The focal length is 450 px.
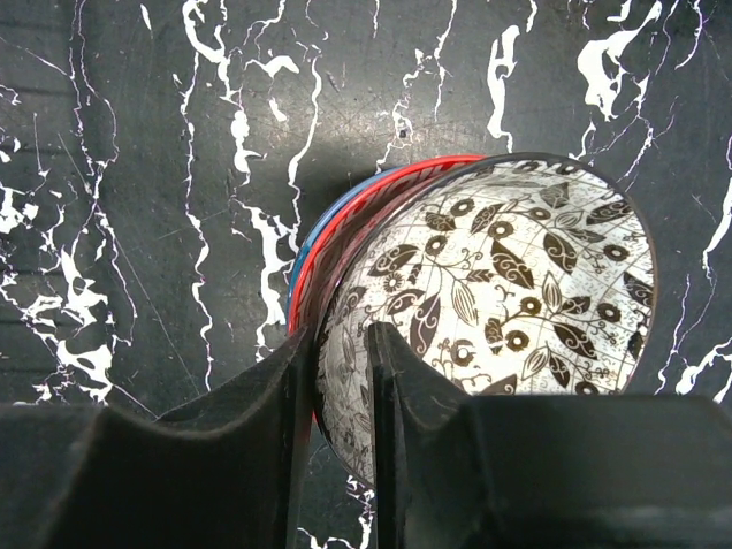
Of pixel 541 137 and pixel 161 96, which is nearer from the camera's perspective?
pixel 161 96

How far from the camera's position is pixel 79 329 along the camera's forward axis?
0.235 metres

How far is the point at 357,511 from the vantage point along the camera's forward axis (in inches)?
10.96

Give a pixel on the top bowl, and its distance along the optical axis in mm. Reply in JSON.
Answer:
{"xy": [517, 287], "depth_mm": 181}

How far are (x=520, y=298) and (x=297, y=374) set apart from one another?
0.108 meters

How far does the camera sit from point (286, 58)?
21.3 centimetres

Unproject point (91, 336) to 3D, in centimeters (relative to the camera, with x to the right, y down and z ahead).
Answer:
(-14.4, 3.3, 23.7)

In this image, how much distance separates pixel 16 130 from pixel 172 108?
7.2 cm

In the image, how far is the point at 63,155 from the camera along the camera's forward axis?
214mm

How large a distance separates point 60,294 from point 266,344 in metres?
0.107

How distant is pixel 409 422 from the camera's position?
0.067 metres

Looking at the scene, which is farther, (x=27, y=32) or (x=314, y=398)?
(x=27, y=32)

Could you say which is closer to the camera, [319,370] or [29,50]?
[319,370]

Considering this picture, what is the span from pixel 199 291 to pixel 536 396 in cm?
22.5

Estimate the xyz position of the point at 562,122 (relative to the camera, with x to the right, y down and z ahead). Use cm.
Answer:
(10.1, -7.8, 23.2)

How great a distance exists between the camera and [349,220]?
0.138m

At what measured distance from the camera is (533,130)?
0.232 m

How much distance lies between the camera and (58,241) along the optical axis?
0.733ft
